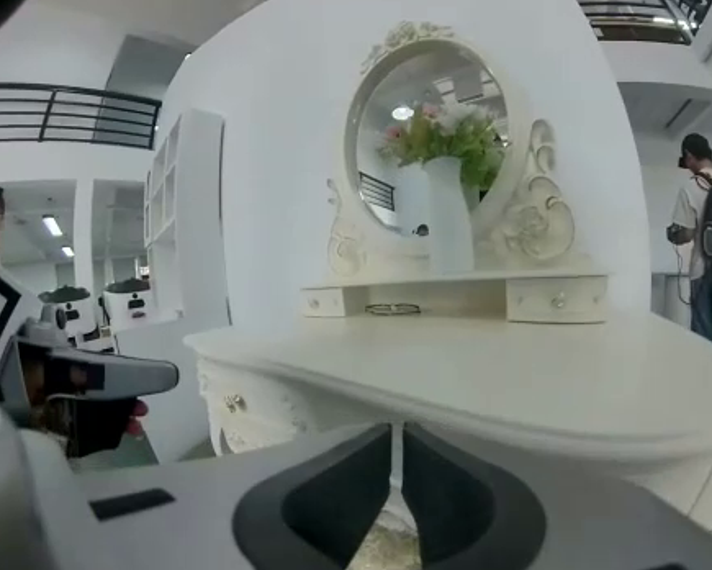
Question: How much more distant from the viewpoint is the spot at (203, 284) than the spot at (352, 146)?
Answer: Approximately 53.2 centimeters

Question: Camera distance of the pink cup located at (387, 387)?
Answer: Not visible

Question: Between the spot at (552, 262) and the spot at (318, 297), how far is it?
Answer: Approximately 56.2 centimeters

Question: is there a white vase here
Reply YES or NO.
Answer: YES

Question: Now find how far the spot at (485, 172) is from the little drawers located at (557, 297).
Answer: Approximately 30.3 centimeters

